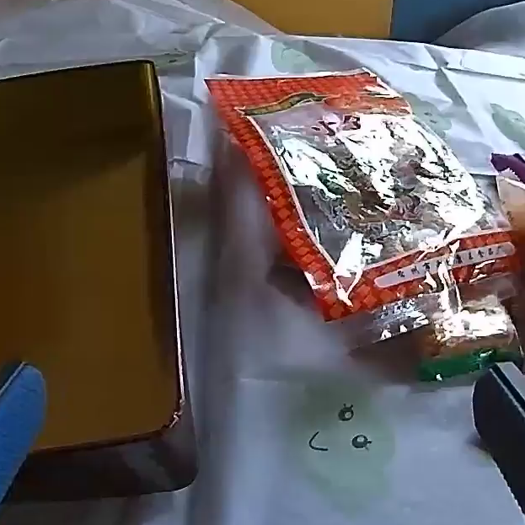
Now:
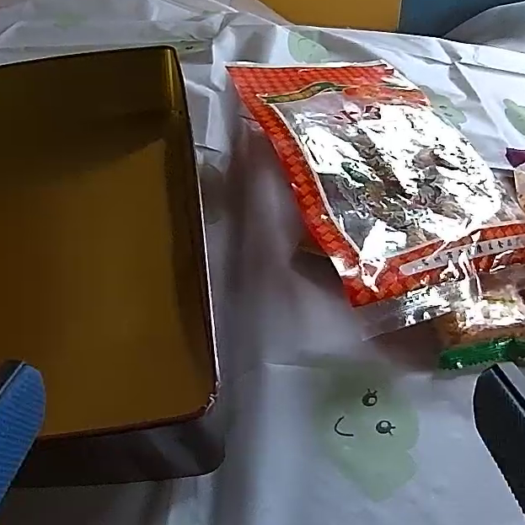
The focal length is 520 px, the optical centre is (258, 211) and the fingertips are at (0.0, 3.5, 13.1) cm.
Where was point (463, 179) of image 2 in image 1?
[442, 188]
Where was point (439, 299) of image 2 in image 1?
[416, 311]
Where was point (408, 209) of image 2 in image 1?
[385, 220]
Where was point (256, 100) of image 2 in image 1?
[234, 113]
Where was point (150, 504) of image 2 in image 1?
[122, 519]
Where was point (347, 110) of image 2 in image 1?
[326, 121]
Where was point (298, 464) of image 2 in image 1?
[272, 479]
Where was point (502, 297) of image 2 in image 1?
[483, 308]
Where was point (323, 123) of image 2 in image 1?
[300, 134]
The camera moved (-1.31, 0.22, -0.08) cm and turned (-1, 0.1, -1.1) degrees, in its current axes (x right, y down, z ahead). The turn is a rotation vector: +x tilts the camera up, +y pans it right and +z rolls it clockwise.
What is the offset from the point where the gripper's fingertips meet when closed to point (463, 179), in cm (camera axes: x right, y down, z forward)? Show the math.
In image 1: (442, 188)
Lens distortion: too large to triangulate
Depth by eye ≈ 27.1 cm
Right of the camera ≈ 11.3 cm
Down from the camera ≈ -1.7 cm
From the fingertips = (right, down, depth) − fingertips = (11.3, -1.7, 27.1) − (0.0, 3.5, 13.1) = (11.3, -5.2, 14.0) cm
Between the fingers? no
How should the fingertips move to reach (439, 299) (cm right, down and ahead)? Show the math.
In image 1: (416, 311)
Lens distortion: too large to triangulate
Depth by eye ≈ 22.4 cm
Right of the camera ≈ 8.3 cm
Down from the camera ≈ 4.0 cm
From the fingertips = (right, down, depth) − fingertips = (8.3, 4.0, 22.4) − (0.0, 3.5, 13.1) = (8.3, 0.5, 9.3) cm
Between the fingers? no
